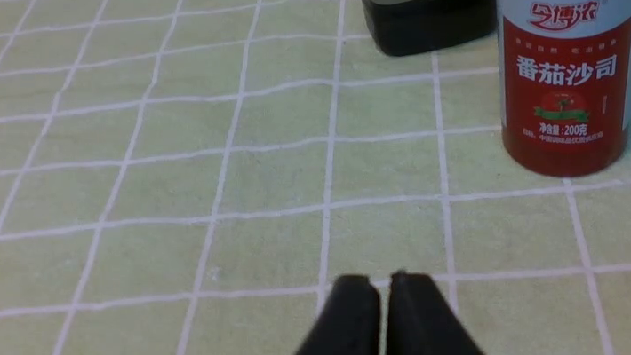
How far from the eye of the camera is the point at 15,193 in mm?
372

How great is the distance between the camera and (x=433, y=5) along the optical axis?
0.372 metres

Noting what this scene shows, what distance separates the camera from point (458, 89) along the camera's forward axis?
0.367 m

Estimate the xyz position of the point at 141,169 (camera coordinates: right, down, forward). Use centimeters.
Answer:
(-7.8, -0.4, 36.8)

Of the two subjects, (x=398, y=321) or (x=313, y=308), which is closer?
(x=398, y=321)

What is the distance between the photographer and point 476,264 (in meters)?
0.295

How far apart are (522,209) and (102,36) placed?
264 millimetres

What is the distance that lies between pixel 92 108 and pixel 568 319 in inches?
10.00

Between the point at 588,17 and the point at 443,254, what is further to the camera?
the point at 443,254

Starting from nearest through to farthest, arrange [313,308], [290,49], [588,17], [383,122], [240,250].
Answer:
[588,17] < [313,308] < [240,250] < [383,122] < [290,49]

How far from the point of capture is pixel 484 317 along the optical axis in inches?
10.95

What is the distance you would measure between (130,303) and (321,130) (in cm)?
11.2

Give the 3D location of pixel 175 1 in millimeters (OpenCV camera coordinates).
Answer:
(-82, -104, 471)

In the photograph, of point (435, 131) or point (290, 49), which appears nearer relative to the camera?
point (435, 131)

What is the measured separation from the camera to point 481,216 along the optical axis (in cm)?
31.0

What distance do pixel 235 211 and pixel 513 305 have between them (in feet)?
0.398

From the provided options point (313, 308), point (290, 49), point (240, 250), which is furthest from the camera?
point (290, 49)

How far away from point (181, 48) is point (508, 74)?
0.200 meters

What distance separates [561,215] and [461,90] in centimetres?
8.8

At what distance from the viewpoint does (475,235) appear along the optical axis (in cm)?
30.4

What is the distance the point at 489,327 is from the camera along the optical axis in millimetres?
275

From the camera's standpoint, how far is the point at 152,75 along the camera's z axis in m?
0.420

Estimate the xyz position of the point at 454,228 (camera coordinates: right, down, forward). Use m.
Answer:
(0.054, 0.020, 0.309)
